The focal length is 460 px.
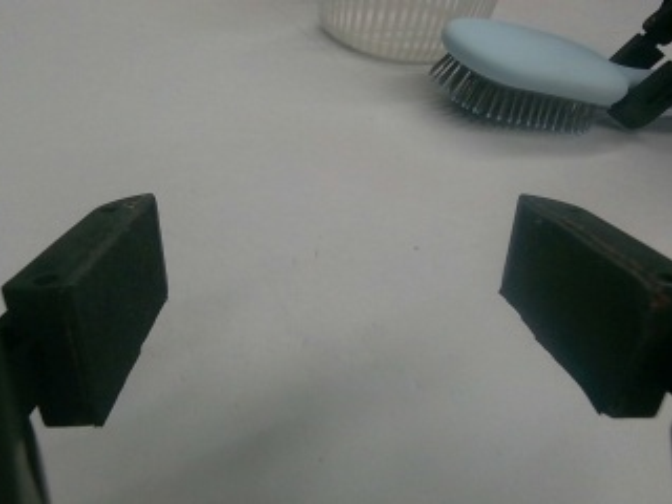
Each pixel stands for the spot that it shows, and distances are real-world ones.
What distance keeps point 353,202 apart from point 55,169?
12.8 cm

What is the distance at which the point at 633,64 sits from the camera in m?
0.305

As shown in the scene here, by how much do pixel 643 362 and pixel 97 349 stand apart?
0.287ft

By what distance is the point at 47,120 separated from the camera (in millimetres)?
207

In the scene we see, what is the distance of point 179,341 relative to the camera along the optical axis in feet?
0.461

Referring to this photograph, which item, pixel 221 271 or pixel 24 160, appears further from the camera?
pixel 24 160

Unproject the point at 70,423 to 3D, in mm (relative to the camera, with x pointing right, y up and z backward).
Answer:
(-43, -28, -71)

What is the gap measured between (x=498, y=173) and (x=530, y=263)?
6.24 inches

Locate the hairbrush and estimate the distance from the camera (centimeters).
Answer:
[530, 66], 24.5 centimeters

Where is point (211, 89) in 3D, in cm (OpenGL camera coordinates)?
(-7.1, 9.2, -25.3)

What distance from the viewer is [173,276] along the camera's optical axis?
158 millimetres

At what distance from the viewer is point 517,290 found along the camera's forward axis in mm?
103

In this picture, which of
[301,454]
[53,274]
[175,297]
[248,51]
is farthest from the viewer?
[248,51]

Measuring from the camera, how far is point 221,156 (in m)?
0.212

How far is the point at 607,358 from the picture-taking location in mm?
79

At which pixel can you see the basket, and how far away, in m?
[400,24], 0.298 m

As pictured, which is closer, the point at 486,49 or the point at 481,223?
the point at 481,223

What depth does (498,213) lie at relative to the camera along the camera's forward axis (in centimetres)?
21.9
